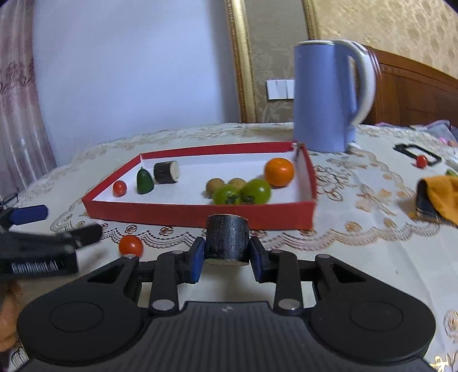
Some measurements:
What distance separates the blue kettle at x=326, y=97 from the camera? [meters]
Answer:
0.351 meters.
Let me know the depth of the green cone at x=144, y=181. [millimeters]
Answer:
321 millimeters.
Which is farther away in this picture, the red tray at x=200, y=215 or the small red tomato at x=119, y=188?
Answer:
The small red tomato.
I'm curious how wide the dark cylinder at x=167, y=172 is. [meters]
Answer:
0.043 meters.
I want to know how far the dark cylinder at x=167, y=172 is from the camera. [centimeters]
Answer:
33.0 centimeters.
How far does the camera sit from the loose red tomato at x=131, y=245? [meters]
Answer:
0.196 meters.
